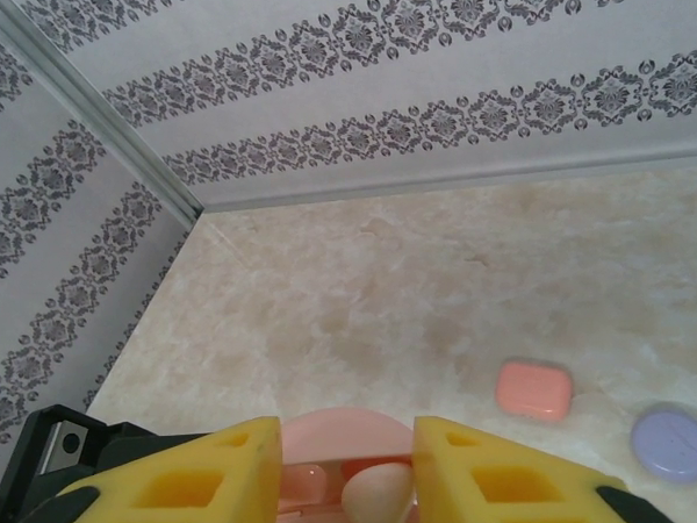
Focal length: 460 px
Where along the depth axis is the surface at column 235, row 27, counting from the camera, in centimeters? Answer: About 53.6 cm.
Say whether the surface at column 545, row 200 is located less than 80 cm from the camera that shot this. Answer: Yep.
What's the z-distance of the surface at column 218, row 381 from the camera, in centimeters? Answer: About 56.0 cm.
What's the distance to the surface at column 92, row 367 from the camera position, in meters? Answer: About 0.710 m.
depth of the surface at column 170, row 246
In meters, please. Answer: About 0.846 m.
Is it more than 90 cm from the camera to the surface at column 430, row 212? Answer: Nope.
